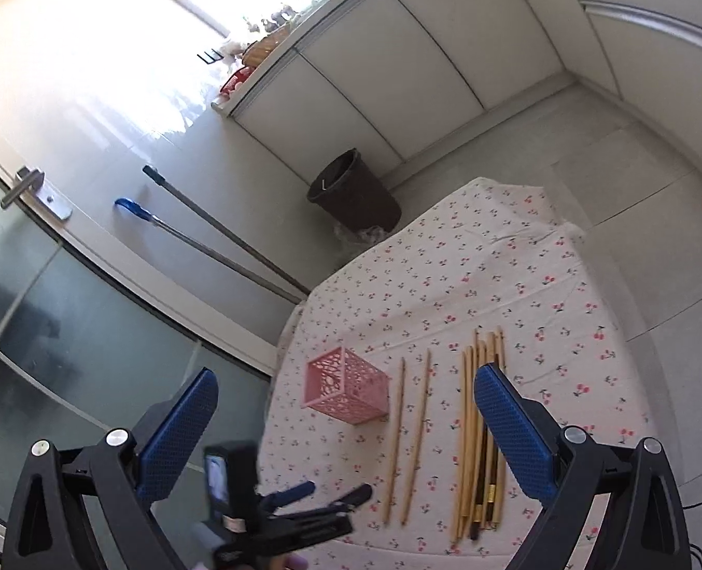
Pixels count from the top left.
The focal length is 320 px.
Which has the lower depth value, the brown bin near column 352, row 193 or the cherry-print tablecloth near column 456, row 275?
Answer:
The cherry-print tablecloth.
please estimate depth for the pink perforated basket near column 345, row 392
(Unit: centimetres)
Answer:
About 36.8 centimeters.
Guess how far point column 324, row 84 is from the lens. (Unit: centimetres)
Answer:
About 101.3 centimeters.
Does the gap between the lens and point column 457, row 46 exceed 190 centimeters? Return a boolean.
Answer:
False
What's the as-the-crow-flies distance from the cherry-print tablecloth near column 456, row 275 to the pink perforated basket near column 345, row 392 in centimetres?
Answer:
About 24.0 centimeters.
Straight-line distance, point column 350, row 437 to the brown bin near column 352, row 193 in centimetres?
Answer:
About 83.3 centimeters.
